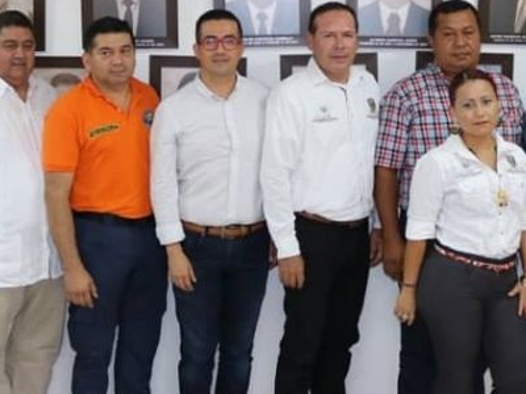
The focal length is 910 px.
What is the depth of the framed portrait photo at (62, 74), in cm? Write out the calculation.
Edges: (35, 73), (83, 73)
True span: about 20.8 cm
Apparent span = 83 - 35 = 48 px
Distance = focal length * true span / apparent span = 910 * 20.8 / 48 = 394.3 cm
